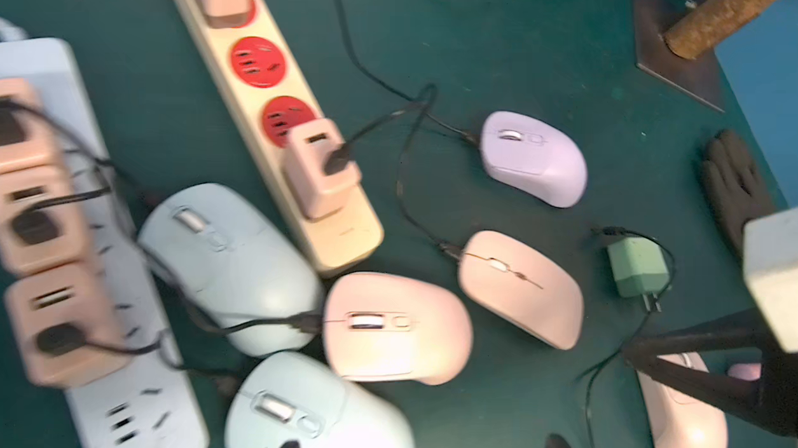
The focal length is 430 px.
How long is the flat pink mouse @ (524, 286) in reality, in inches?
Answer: 4.2 inches
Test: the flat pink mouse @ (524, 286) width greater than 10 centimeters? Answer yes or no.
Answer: no
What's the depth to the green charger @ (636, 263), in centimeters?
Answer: 35.8 centimeters
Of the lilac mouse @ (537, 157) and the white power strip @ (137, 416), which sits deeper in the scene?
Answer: the lilac mouse
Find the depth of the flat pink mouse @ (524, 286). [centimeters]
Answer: 30.8 centimeters
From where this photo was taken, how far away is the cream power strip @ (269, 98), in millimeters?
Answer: 273 millimeters
